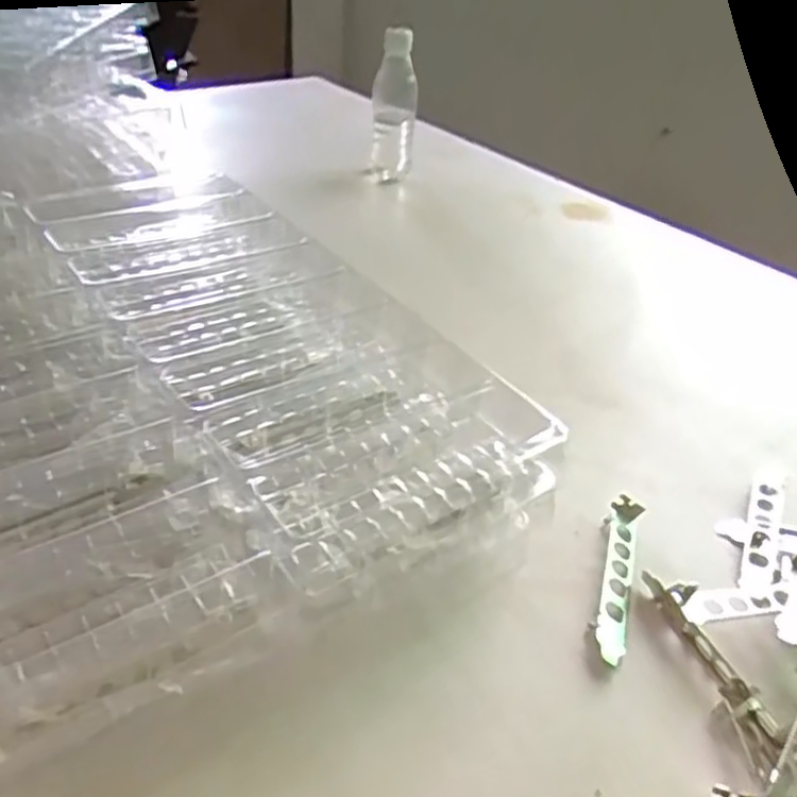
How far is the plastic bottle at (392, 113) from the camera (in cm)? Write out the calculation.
Edge pixels: (396, 26), (393, 181)
True span ≈ 19.3 cm
Span in pixels = √((396 − 393)² + (181 − 26)²) = 155 px
Focal length ≈ 770 px
Depth = focal length × true span ÷ span in pixels = 770 × 19.3 ÷ 155 = 95.9 cm
